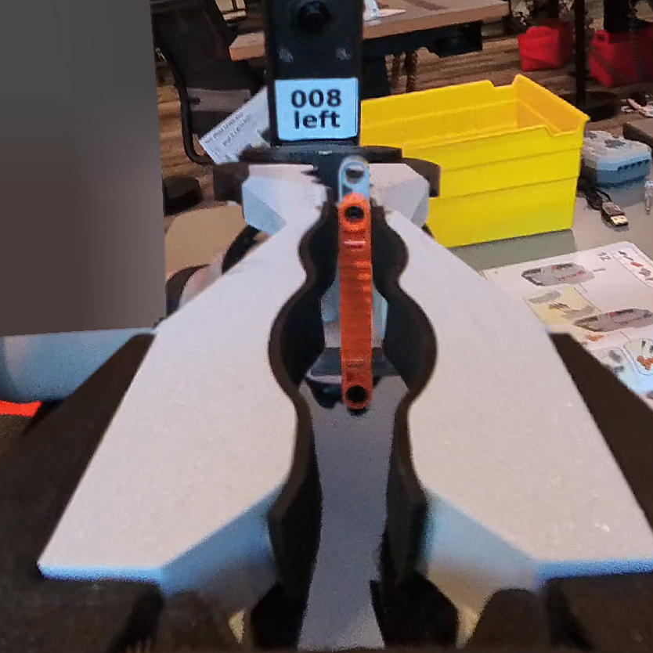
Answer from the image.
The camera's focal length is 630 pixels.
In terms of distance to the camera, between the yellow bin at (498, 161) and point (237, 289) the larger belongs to the yellow bin at (498, 161).
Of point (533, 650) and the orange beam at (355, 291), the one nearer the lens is point (533, 650).
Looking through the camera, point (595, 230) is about 0.537 metres away.
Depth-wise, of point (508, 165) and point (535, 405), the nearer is point (535, 405).
